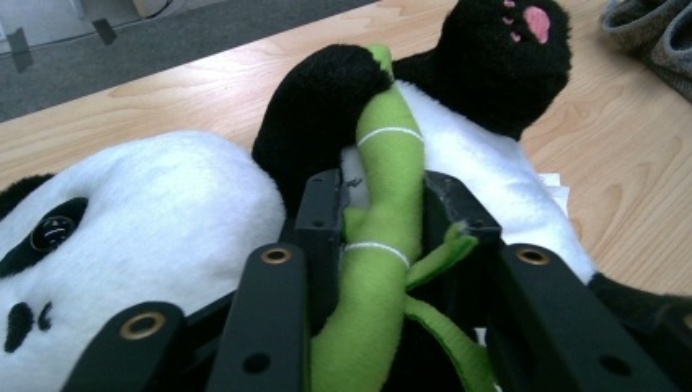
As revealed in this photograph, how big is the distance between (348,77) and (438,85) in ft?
0.135

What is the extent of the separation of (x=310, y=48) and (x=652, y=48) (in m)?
0.287

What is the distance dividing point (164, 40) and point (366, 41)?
47.08 inches

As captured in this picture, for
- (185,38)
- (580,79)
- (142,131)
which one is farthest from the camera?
(185,38)

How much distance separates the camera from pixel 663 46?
26.6 centimetres

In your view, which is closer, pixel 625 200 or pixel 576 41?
pixel 625 200

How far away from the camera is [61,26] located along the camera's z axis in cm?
120.3

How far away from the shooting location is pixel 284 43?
28.5 cm

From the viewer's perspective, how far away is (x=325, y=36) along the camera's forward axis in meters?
0.293

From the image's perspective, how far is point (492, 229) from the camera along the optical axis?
74 mm

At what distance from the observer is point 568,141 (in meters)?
0.258

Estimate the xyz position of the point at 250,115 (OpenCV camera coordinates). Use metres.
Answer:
(-0.066, -0.056, 0.243)

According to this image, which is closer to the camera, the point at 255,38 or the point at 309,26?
the point at 309,26

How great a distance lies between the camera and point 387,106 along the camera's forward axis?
12.6 centimetres

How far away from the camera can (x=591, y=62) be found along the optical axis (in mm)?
309

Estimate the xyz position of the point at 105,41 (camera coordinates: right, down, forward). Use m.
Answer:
(-0.815, -0.523, 1.188)

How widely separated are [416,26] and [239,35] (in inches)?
44.28

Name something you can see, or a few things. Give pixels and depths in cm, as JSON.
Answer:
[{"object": "green felt bamboo stalk", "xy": [392, 164], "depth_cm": 9.9}]
